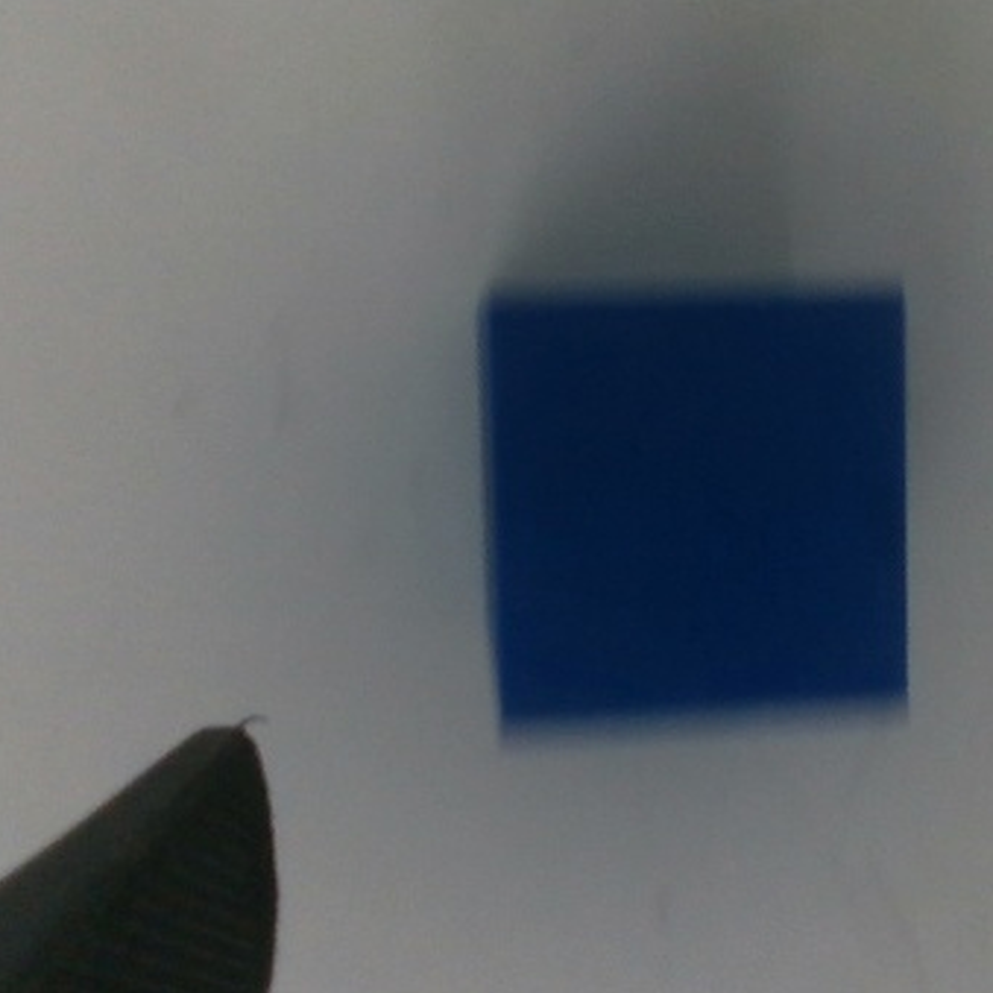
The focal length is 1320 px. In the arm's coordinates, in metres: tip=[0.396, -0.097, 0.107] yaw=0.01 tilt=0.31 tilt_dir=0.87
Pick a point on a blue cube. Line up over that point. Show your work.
Blue cube: pixel (698, 505)
Spot straight below the gripper: (590, 688)
Error right in the image: about 0.013 m
Error up in the image: about 0.021 m
Image right, in the arm's axes = (cos(yaw), sin(yaw)) = (cos(0.01), sin(0.01)) = (1.000, 0.010)
Image up, in the arm's axes = (-sin(yaw), cos(yaw)) = (-0.010, 1.000)
Move = error right * image right + error up * image up = 0.013 * (1.000, 0.010) + 0.021 * (-0.010, 1.000) = (0.013, 0.021) m
Goal = tip + move = (0.396, -0.097) + (0.013, 0.021) = (0.409, -0.076) m
Length of the move = sqrt(0.013^2 + 0.021^2) = 0.025 m
Lined up before the move (within 0.02 m)? 0.025 >= 0.02, so no
